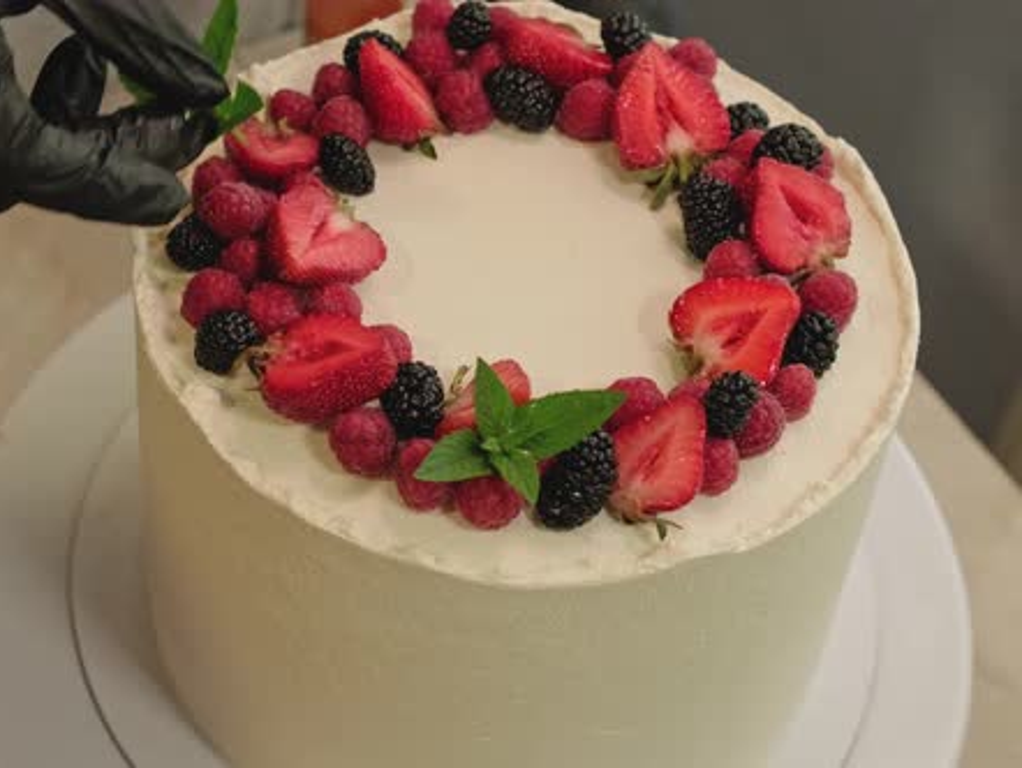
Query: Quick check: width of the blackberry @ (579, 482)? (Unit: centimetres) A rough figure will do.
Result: 2 cm
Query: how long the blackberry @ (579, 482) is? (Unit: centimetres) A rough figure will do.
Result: 3 cm
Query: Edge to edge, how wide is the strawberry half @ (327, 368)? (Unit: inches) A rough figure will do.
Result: 1 in
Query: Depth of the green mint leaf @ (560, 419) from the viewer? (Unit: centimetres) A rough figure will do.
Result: 72 cm
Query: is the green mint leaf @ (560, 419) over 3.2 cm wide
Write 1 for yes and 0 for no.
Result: 0
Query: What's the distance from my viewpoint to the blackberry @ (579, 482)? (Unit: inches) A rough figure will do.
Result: 29 in
